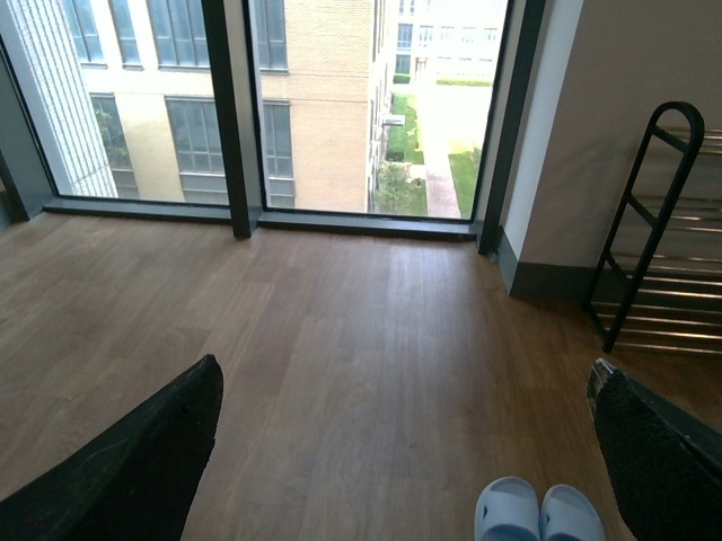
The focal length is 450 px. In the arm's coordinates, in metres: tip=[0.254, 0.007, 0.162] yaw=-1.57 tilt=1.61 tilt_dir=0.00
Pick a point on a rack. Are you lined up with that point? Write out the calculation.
Rack: at (652, 299)
Going straight down, the gripper lands at: (400, 372)
Error right in the picture ≈ 0.055 m
Error up in the picture ≈ 0.004 m
Picture right, in the arm's axes = (cos(yaw), sin(yaw)) = (cos(-1.57), sin(-1.57)) = (0.001, -1.000)
Picture up, in the arm's axes = (-sin(yaw), cos(yaw)) = (1.000, 0.001)
Move = error right · picture right + error up · picture up = 0.055 · (0.001, -1.000) + 0.004 · (1.000, 0.001) = (0.004, -0.055) m
New position = tip + move = (0.254, 0.007) + (0.004, -0.055) = (0.258, -0.048) m
Distance to move = √(0.004² + (-0.055)²) = 0.055 m
Lined up (within 0.02 m)? 0.055 ≥ 0.02, so no
